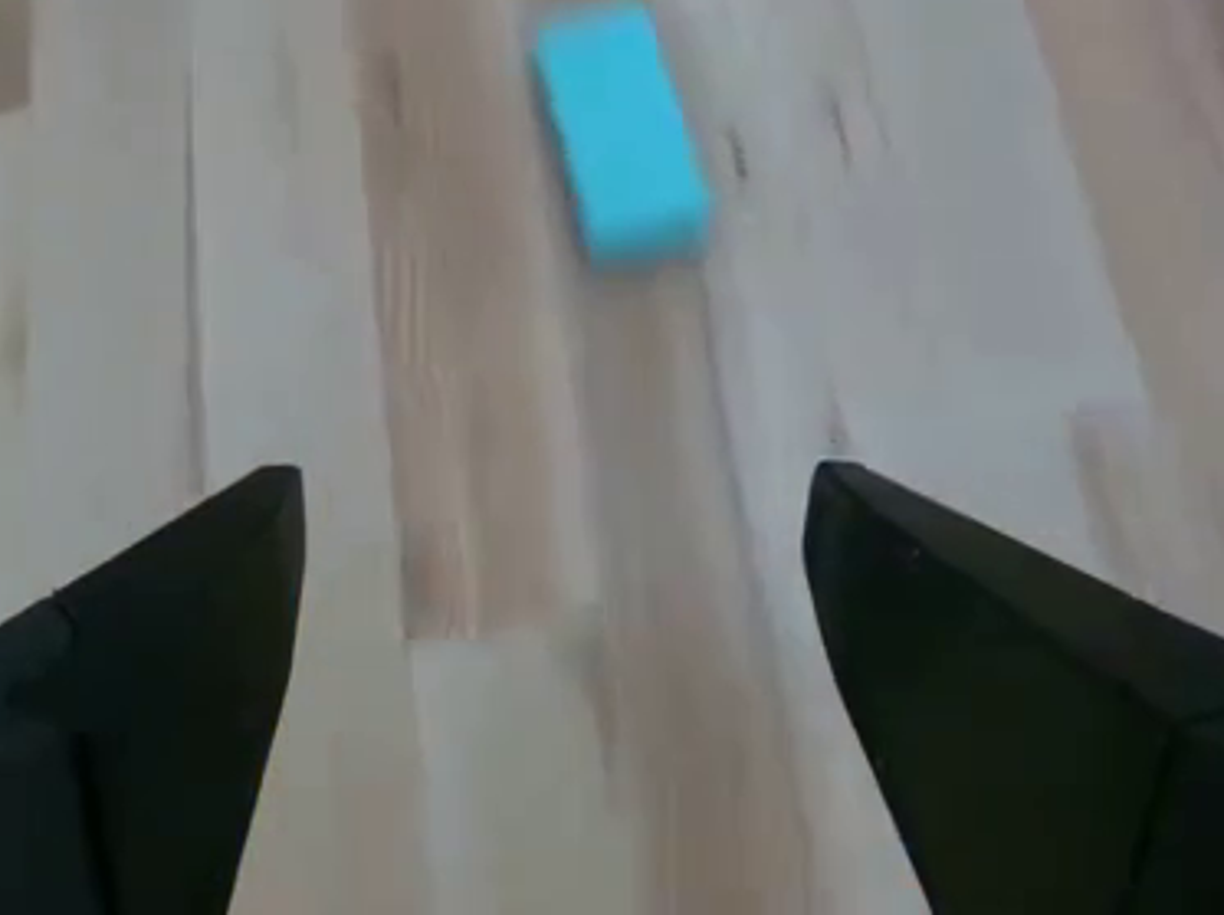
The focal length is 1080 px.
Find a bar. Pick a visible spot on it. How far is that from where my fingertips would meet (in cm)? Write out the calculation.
Where the fingertips would meet: pixel (561, 514), depth ≈ 10.9 cm
Bar: pixel (621, 132), depth ≈ 25.5 cm
Forward = object depth - fingertip depth = 25.5 - 10.9 = 14.6 cm
Right of the fingertips ≈ 2.9 cm
Down from the fingertips ≈ -6.6 cm
Total distance = sqrt(forward^2 + right^2 + down^2) = sqrt(14.6^2 + 2.9^2 + (-6.6)^2) = 16.3 cm
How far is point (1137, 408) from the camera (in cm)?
24.3
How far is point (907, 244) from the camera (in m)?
0.26
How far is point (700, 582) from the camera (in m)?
0.24
